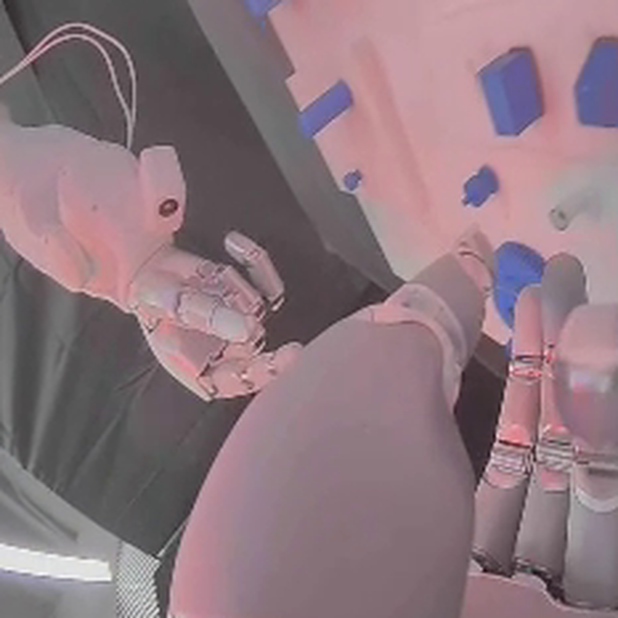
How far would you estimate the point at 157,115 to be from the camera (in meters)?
1.00

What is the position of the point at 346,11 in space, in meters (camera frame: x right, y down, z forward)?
(0.012, -0.153, 0.209)

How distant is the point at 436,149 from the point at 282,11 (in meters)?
0.20

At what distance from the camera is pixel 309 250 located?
1257 millimetres

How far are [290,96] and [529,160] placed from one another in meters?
0.36

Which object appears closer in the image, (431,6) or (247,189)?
(431,6)

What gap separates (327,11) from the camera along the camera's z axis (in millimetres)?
231

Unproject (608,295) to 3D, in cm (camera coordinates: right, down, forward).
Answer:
(13.9, -0.9, 12.9)

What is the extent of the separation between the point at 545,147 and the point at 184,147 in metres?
1.08

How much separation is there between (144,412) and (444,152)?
1.24 m

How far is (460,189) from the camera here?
0.21 m

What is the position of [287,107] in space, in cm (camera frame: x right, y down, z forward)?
(-3.9, -21.6, 47.6)

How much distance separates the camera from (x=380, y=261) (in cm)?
47.3

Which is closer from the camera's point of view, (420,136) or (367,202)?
(420,136)

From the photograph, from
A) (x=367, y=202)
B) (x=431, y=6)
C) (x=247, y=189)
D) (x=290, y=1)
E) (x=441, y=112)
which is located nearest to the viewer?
(x=431, y=6)

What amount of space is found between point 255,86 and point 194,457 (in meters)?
1.07

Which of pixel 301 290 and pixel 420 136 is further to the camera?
pixel 301 290

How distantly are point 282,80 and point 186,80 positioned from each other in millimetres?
677

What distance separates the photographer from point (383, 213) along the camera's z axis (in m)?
0.36

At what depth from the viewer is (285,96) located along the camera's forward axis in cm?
46.1

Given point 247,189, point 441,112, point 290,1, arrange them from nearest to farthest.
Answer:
point 441,112
point 290,1
point 247,189

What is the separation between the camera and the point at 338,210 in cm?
53.5

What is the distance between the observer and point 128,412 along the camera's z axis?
1.19 m
